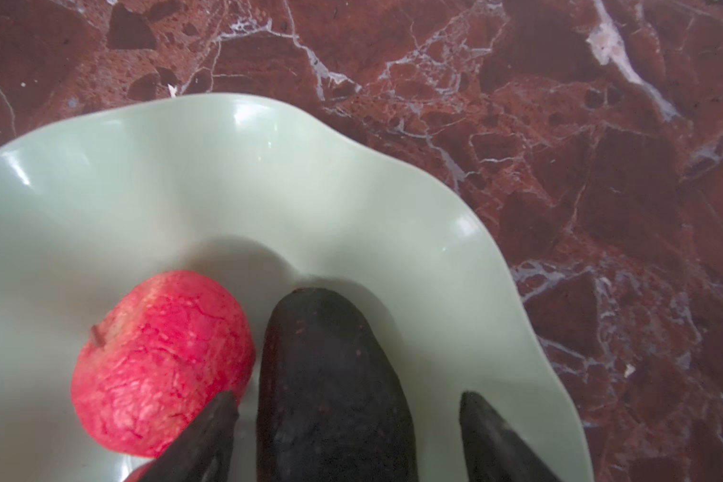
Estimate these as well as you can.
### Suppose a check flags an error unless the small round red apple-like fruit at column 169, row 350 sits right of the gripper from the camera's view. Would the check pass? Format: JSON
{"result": "no"}

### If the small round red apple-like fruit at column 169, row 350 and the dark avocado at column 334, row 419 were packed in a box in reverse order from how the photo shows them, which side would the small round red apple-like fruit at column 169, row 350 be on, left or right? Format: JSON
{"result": "right"}

